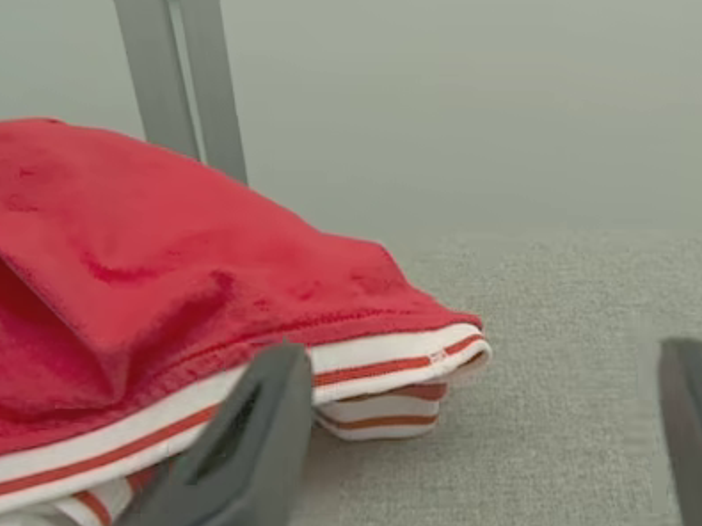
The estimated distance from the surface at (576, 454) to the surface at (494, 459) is 2.6 cm.
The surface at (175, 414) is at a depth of 23.9 cm.
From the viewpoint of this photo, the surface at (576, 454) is 26.8 cm away.
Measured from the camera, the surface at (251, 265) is 25.3 cm away.
